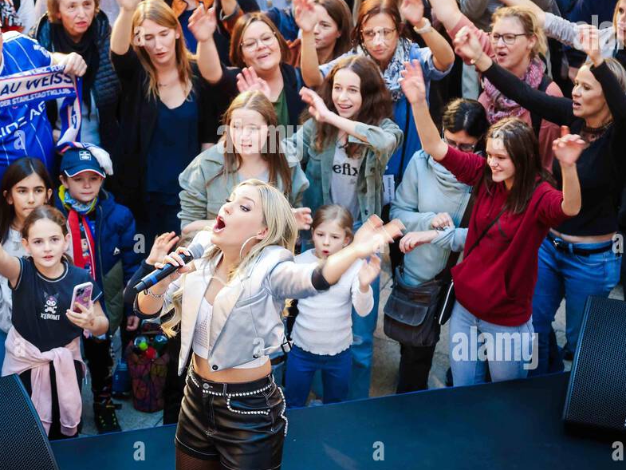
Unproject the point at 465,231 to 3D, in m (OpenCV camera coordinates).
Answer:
(0.65, -0.01, 5.85)

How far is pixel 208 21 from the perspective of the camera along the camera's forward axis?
6058 mm

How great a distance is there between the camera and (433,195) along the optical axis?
598cm

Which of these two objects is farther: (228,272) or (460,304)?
(460,304)

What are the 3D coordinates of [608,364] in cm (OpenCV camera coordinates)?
(112, 49, 528)

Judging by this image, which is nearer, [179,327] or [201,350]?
[201,350]

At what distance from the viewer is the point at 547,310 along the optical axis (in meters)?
6.11

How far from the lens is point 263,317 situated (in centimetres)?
440

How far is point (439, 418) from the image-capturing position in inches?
213

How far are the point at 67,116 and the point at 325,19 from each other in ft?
4.28

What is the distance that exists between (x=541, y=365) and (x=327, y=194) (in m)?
1.23

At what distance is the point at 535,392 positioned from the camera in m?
5.55

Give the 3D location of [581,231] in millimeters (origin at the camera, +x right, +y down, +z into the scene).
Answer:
(1153, -18, 5925)

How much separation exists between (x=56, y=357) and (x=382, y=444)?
1.36m

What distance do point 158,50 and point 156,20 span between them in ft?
0.44

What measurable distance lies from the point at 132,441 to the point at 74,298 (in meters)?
0.62

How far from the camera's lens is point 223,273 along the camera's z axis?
4.52 meters

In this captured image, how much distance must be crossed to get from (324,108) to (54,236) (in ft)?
4.11

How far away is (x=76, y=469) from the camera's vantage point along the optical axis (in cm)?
504

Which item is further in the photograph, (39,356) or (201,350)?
(39,356)

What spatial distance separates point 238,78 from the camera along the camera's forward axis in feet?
19.7
